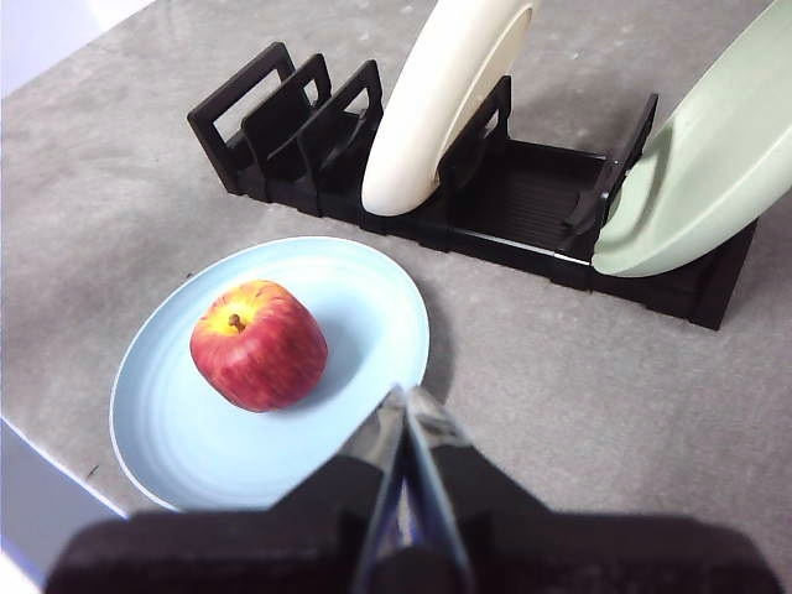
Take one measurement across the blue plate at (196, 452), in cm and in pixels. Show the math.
Physical size ≈ 19.6 cm
Edges: (130, 476), (389, 260)
Size in pixels = √((389 - 130)² + (476 - 260)²) = 337 px
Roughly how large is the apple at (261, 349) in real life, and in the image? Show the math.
Physical size ≈ 7.3 cm
Edges: (214, 301), (306, 394)
Size in pixels = √((306 - 214)² + (394 - 301)²) = 131 px
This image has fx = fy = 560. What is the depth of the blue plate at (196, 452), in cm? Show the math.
Depth = focal length × physical size / size in pixels = 560 × 19.6 / 337 = 32.6 cm
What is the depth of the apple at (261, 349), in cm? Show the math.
Depth = focal length × physical size / size in pixels = 560 × 7.3 / 131 = 31.2 cm
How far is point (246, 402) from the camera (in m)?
0.299
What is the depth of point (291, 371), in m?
0.299
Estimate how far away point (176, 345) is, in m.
0.378
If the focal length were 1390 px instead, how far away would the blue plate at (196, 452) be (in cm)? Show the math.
Depth = focal length × physical size / size in pixels = 1390 × 19.6 / 337 = 80.8 cm
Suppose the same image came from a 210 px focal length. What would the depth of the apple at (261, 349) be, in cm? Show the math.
Depth = focal length × physical size / size in pixels = 210 × 7.3 / 131 = 11.7 cm
